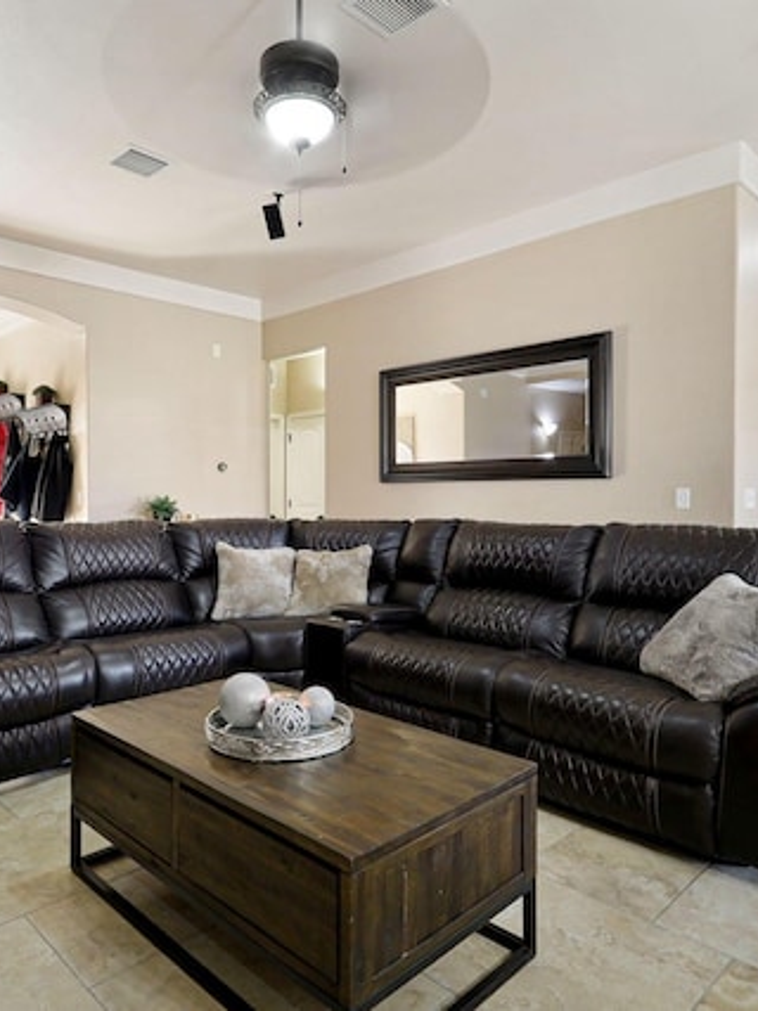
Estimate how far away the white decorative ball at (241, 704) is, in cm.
188.5
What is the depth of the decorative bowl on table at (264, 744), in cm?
180.5
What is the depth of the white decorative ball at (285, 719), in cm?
183.6
